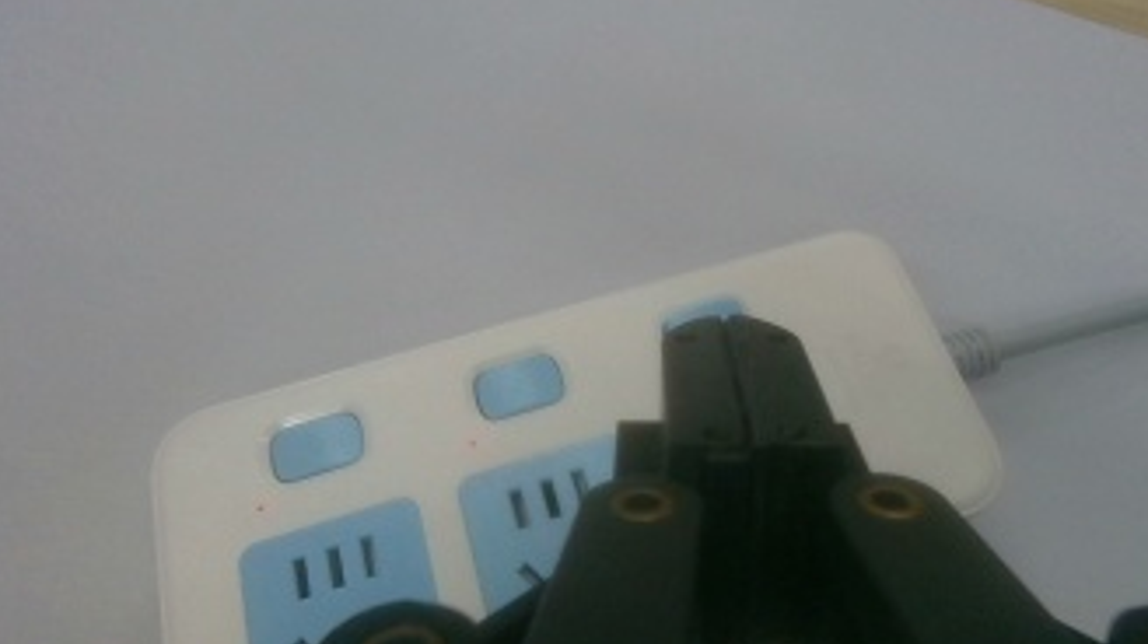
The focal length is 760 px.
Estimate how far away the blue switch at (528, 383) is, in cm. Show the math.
Real size: about 1.8 cm
Edges: (476, 398), (560, 374)
Apparent size = sqrt((560 - 476)^2 + (398 - 374)^2) = 87 px
Depth = focal length * real size / apparent size = 760 * 1.8 / 87 = 15.7 cm
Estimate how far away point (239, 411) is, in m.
0.157
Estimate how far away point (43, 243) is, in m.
0.203
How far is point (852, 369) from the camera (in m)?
0.168
